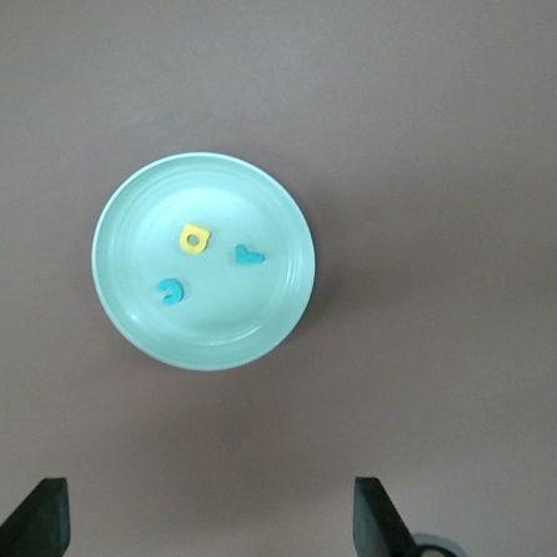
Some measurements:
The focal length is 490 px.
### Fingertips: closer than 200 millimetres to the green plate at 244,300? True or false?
false

